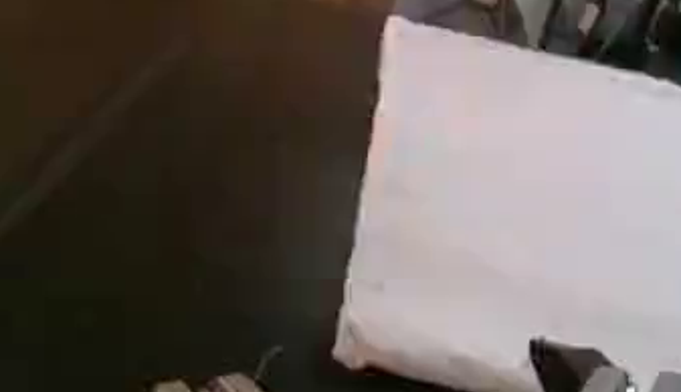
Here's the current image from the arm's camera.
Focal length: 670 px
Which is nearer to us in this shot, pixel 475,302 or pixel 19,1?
pixel 475,302
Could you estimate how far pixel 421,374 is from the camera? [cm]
28.4
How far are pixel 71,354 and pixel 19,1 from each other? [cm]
41.9
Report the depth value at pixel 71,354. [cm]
26.5
